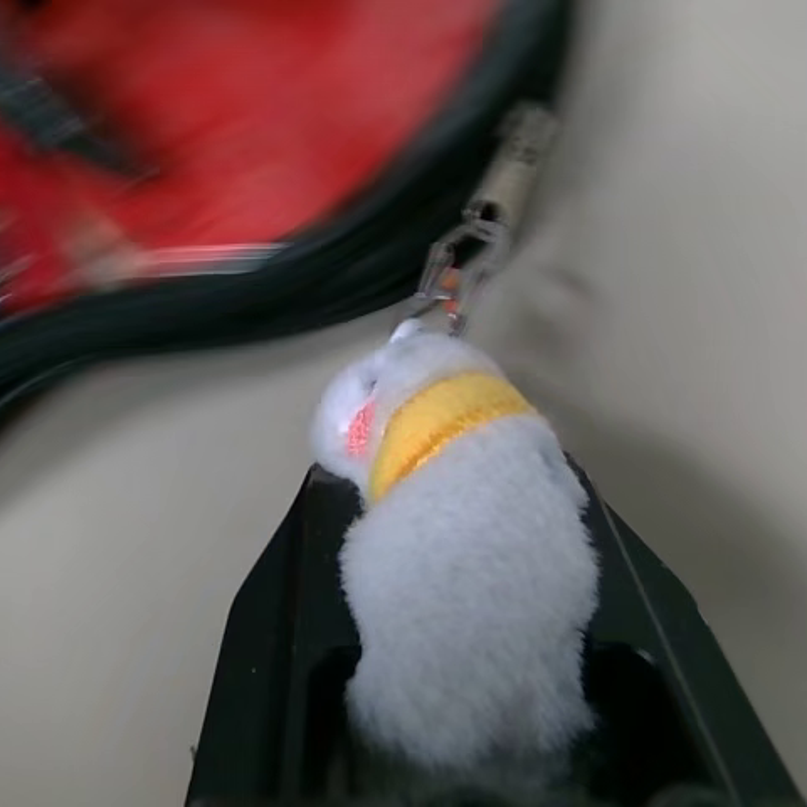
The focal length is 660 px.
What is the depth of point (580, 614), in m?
0.060
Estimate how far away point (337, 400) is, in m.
0.086
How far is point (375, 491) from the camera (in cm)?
7.1
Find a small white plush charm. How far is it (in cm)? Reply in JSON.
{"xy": [469, 572], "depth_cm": 5.9}
